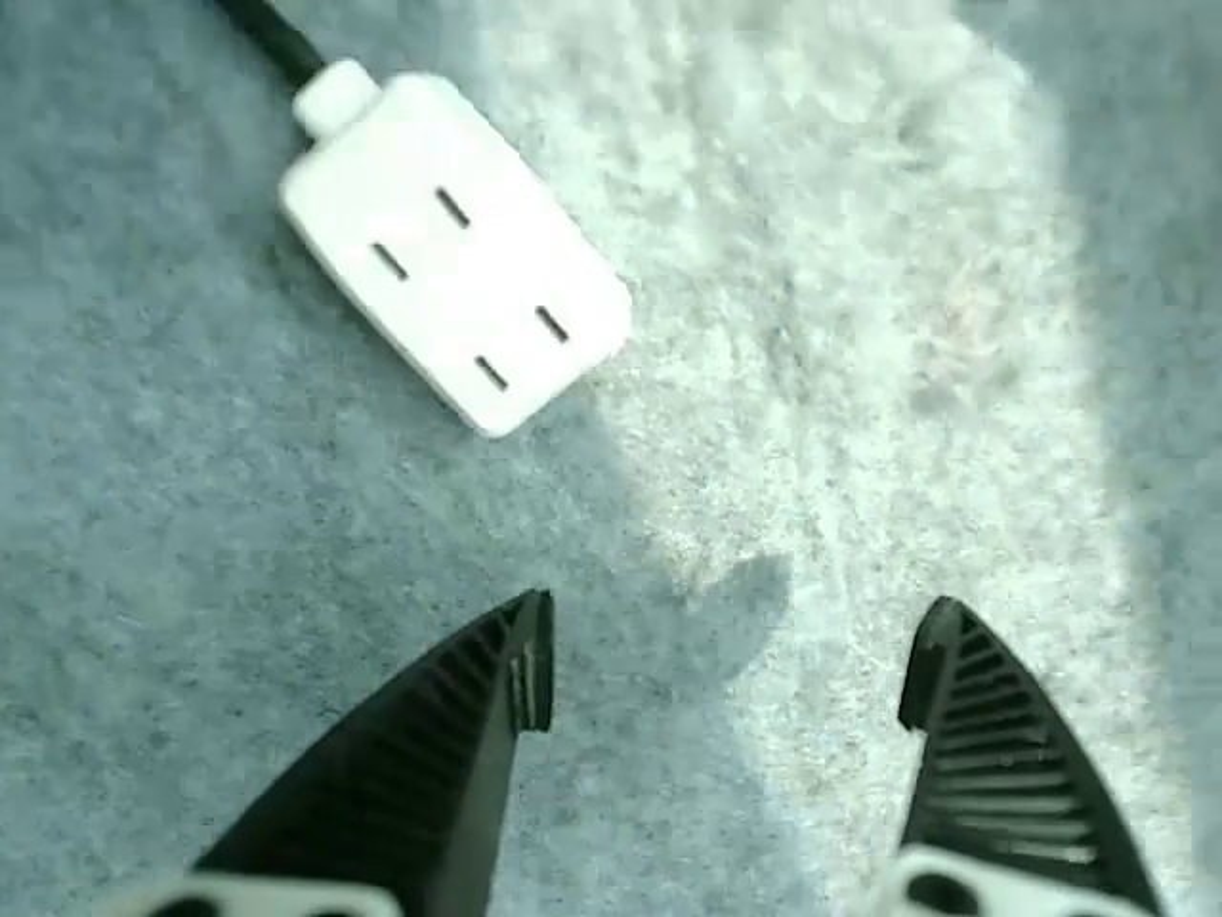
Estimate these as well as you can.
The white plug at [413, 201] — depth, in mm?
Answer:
About 121 mm from the camera.
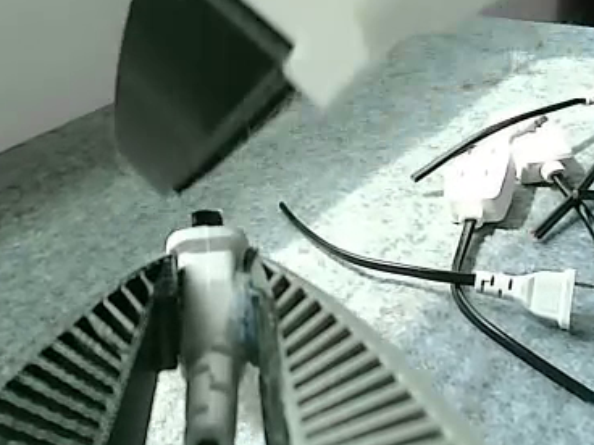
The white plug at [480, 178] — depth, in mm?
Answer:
About 367 mm from the camera.
